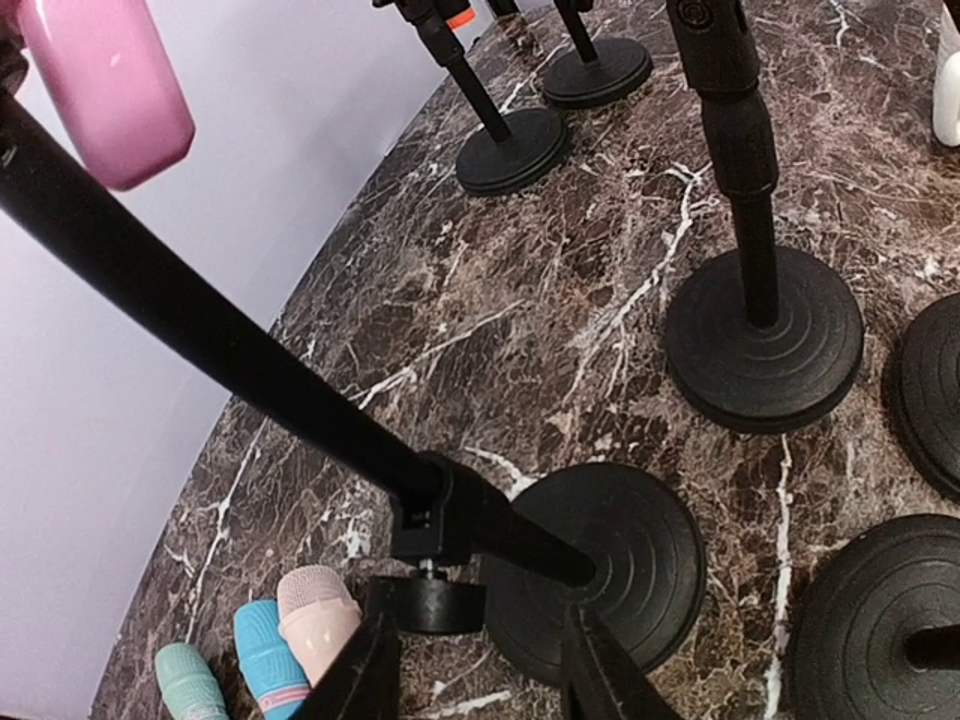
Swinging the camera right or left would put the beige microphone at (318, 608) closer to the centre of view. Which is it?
left
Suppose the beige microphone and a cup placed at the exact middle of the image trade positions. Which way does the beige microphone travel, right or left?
right
